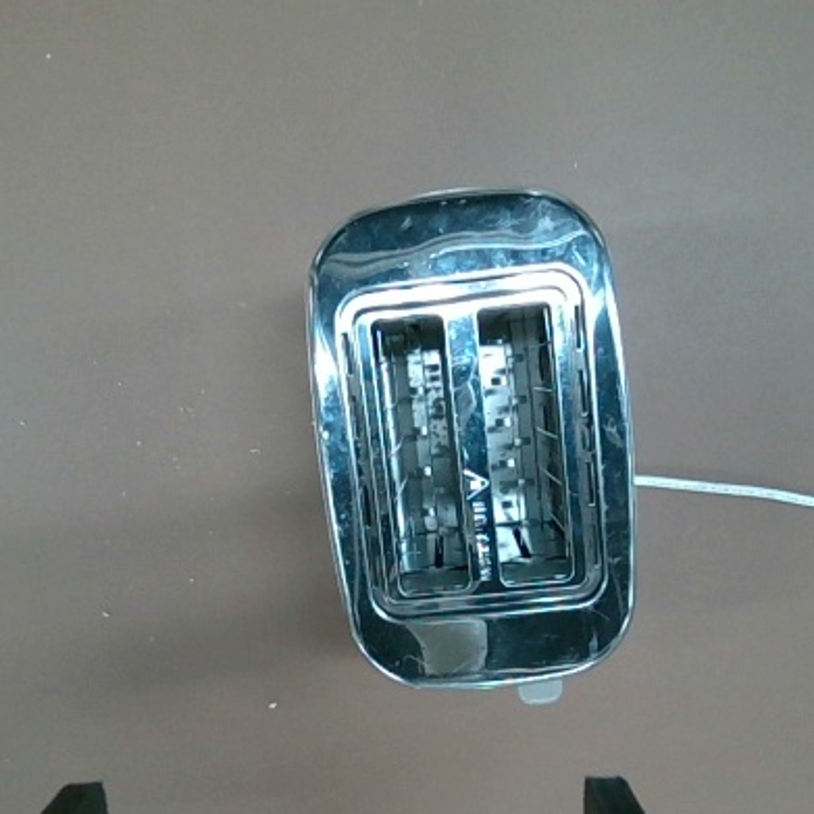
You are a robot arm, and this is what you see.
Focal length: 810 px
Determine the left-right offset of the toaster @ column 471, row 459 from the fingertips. right: 4.9 centimeters
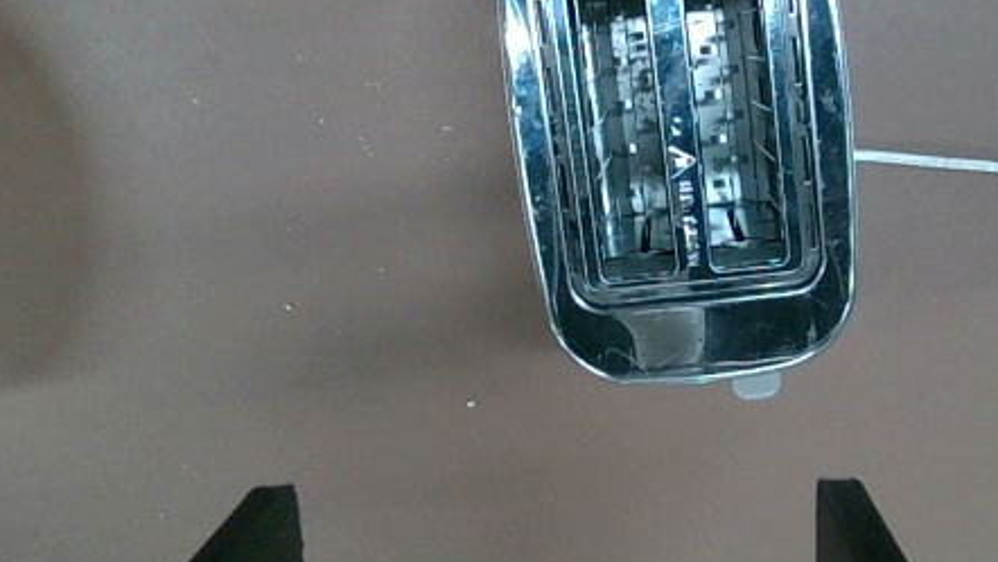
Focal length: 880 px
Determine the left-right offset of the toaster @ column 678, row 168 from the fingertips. right: 4.2 centimeters
